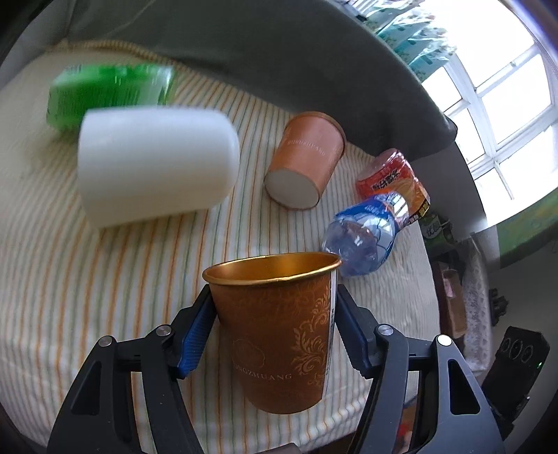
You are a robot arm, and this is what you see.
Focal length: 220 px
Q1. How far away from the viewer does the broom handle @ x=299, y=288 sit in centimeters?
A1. not in this picture

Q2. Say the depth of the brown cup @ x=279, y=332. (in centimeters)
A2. 7.9

